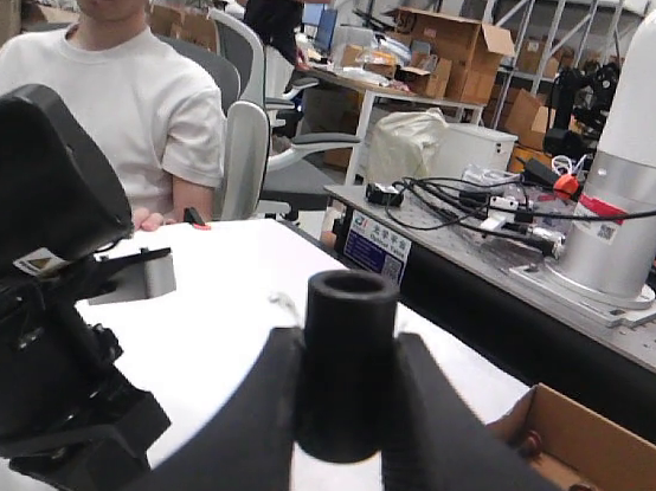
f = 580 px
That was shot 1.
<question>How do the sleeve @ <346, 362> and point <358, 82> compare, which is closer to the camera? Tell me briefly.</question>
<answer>The sleeve @ <346, 362>, I think.</answer>
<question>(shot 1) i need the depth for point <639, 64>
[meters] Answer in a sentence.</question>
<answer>I'd say 0.57 metres.</answer>
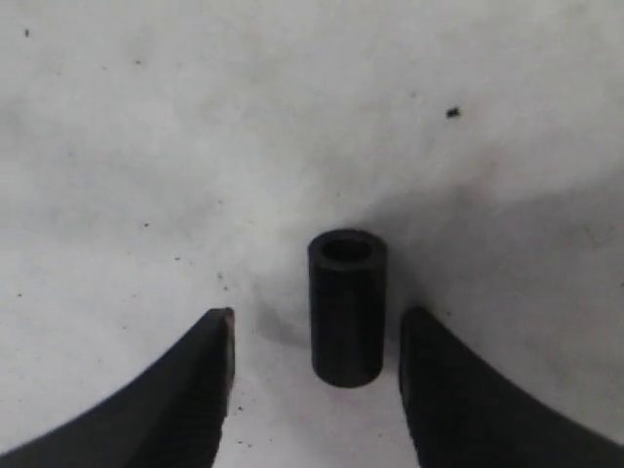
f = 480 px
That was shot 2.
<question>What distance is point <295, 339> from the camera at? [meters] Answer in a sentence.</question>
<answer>The camera is 0.13 metres from point <295, 339>.</answer>
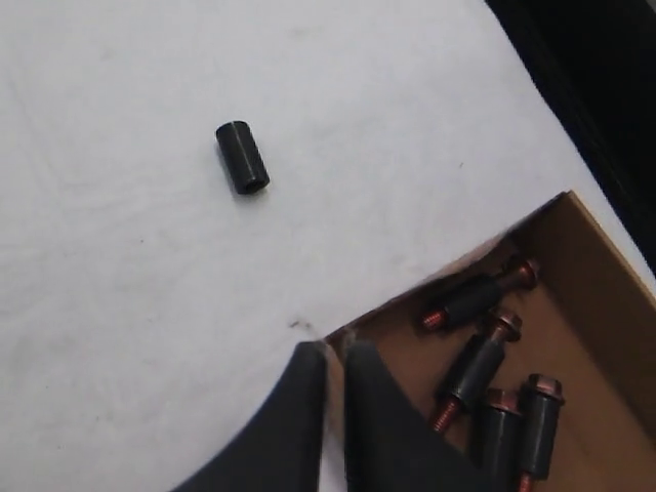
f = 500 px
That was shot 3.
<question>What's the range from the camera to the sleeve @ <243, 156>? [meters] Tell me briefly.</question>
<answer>About 0.22 metres.</answer>
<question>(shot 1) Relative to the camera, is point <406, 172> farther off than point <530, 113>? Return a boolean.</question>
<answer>false</answer>
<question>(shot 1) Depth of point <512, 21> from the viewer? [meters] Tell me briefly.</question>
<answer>Maybe 4.48 metres.</answer>
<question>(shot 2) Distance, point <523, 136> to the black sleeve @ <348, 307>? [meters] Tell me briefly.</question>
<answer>Roughly 0.05 metres in a straight line.</answer>
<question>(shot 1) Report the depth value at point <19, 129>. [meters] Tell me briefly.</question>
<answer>Roughly 0.21 metres.</answer>
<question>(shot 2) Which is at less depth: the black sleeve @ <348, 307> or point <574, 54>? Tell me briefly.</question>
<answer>Should be point <574, 54>.</answer>
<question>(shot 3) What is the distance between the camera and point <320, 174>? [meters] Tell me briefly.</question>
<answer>0.25 metres or so.</answer>
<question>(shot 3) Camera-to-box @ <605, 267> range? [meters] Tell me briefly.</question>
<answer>About 0.23 metres from the camera.</answer>
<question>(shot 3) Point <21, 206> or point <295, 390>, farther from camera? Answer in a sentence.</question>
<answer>I think point <21, 206>.</answer>
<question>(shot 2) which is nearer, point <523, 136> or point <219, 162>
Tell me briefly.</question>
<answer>Point <523, 136>, by the look of it.</answer>
